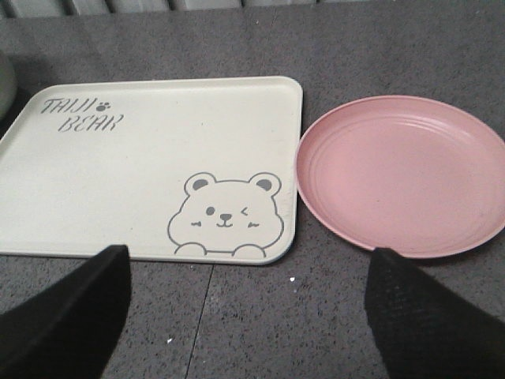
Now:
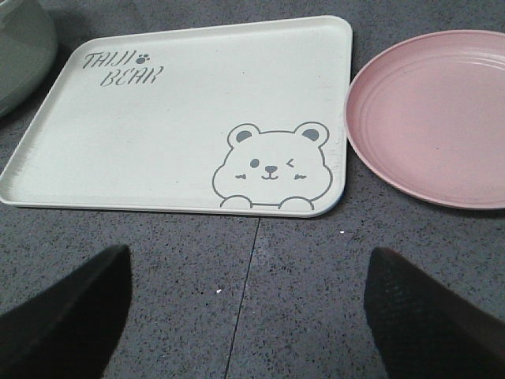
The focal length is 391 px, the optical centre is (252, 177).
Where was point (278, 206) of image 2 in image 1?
[232, 253]
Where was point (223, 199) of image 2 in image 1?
[178, 246]
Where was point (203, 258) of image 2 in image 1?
[155, 307]
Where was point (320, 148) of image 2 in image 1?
[273, 197]
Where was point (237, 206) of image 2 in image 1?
[192, 253]
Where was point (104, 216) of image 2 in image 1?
[53, 263]
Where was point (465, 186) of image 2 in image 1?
[402, 236]
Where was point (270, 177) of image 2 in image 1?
[224, 224]
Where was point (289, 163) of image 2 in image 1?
[243, 212]
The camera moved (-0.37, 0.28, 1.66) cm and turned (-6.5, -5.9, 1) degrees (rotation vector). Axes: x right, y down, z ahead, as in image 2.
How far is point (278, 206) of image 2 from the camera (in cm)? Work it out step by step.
Match in image 1: (232, 253)
Lens distortion: small
Without the rotation = (232, 253) rotated by (6.5, 5.9, -1) degrees = (273, 208)
Parallax in x = 273 - 278 = -5 px, too small to triangulate
Depth ≈ 35.1 cm
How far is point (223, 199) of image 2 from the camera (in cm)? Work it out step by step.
Match in image 1: (178, 246)
Lens distortion: small
Without the rotation = (178, 246) rotated by (6.5, 5.9, -1) degrees = (221, 201)
Parallax in x = 221 - 223 = -2 px, too small to triangulate
Depth ≈ 36.9 cm
